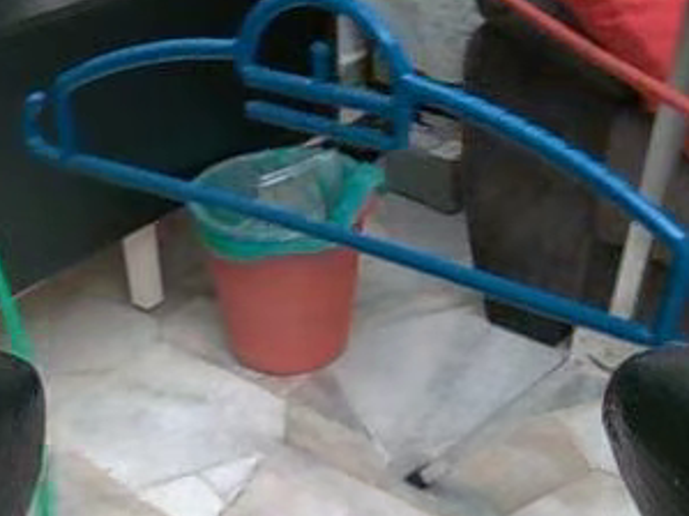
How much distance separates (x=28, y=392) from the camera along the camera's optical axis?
0.094 metres

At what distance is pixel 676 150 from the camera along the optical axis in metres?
0.816

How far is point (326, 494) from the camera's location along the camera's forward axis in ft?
3.792

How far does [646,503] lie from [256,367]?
50.23 inches

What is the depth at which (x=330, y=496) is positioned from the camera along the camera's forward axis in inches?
45.36

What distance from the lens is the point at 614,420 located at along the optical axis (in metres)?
0.103

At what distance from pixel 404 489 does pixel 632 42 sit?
1.947ft

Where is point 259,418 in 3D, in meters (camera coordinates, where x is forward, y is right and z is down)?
(1.276, -0.119, 0.223)

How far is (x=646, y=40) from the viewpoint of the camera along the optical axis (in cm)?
108.3

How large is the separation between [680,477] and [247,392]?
1254 millimetres

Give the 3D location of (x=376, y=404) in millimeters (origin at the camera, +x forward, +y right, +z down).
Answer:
(1306, 45, 207)

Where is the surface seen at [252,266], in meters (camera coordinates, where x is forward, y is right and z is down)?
(1.248, -0.124, 0.012)

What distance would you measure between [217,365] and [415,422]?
0.311 meters

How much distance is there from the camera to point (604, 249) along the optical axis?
128.8 cm

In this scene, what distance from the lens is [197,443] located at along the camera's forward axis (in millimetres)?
1228

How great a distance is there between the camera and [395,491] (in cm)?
116.3
